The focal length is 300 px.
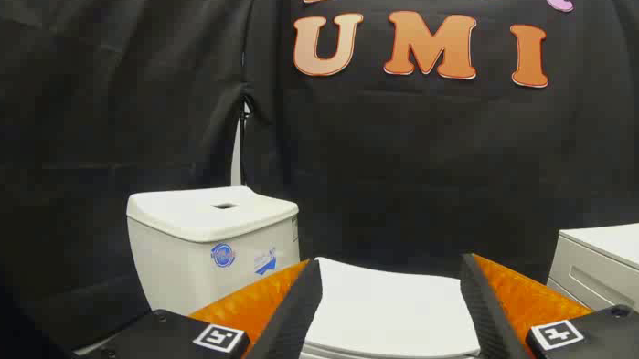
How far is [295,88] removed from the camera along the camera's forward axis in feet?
4.106

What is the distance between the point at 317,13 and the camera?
3.803 ft

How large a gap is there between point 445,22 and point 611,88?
833mm

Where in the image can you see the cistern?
[207,246]

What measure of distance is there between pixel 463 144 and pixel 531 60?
505 mm

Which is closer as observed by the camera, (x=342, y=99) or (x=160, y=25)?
(x=160, y=25)

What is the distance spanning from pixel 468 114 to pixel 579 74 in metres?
0.561

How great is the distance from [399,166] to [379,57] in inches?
20.65

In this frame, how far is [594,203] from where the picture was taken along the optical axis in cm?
84.1

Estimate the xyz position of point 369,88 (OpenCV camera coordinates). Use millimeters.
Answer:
(194, -420, 1121)

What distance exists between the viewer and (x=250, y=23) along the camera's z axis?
49.37 inches

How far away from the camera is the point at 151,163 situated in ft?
3.264

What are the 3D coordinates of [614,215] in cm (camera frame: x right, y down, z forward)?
(126.2, 26.7, 80.2)

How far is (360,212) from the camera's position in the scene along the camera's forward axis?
1.241m

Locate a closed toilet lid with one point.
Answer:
(386, 310)

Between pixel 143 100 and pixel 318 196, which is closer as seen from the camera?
pixel 143 100

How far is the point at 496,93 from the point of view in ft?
3.067

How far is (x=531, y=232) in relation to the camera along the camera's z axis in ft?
3.206
